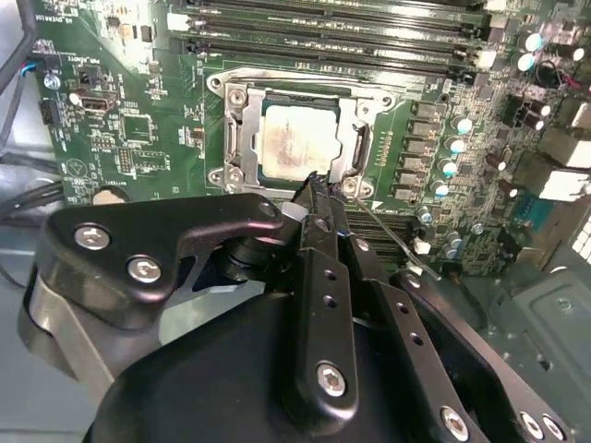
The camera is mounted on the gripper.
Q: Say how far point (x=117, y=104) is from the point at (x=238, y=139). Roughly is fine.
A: 7 centimeters
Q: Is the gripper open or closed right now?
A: It looks closed, with fingertips together.
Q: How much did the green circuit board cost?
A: Can't tell from the photo.
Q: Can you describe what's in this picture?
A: A black multi-fingered robotic gripper reaches over a green computer motherboard with a processor socket, memory slots and many small components.
